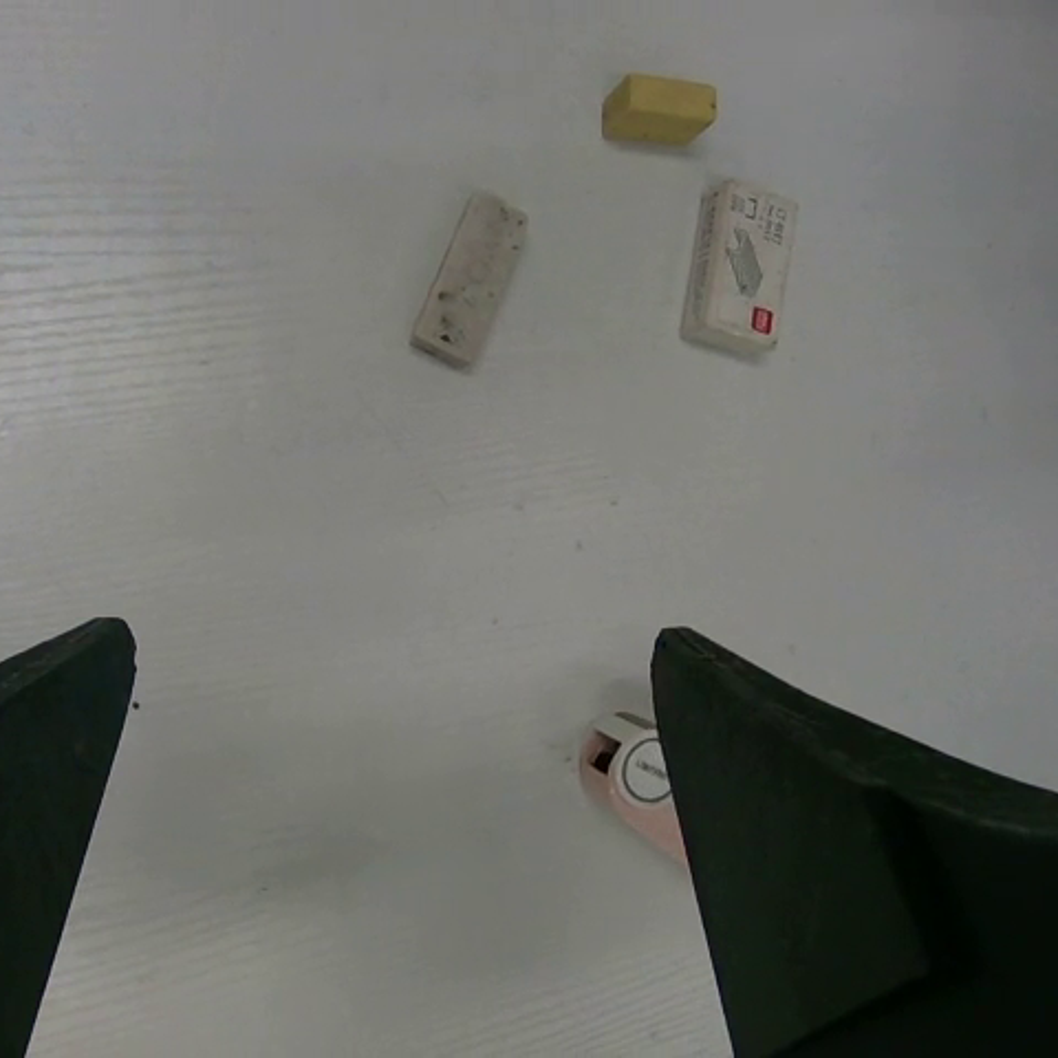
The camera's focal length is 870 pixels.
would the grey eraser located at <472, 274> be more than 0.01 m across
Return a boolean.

true

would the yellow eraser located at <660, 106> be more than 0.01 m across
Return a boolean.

true

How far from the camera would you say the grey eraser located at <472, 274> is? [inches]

about 10.8 in

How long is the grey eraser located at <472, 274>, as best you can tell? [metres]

about 0.056 m

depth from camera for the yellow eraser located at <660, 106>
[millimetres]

about 281 mm

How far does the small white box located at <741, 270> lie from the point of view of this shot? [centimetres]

about 29.4 cm

